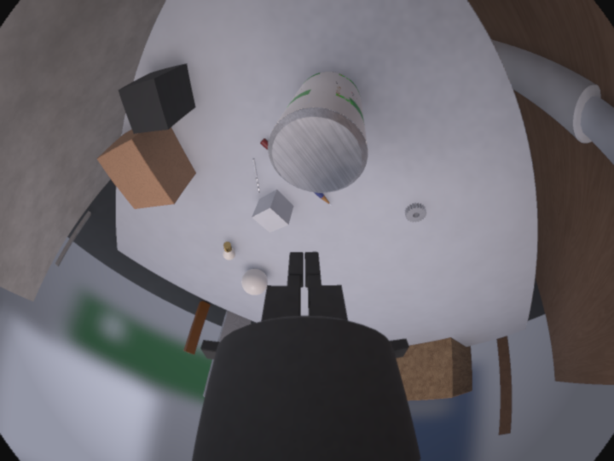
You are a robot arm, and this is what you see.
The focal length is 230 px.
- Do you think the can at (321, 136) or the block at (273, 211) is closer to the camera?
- The can
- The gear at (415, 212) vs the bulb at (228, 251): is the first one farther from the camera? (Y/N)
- N
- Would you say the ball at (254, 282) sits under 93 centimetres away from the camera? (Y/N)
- Y
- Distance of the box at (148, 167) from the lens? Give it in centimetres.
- About 23.1 centimetres
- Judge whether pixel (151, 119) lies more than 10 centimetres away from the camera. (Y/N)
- Y
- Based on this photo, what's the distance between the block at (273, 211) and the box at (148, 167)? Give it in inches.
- About 7.0 inches
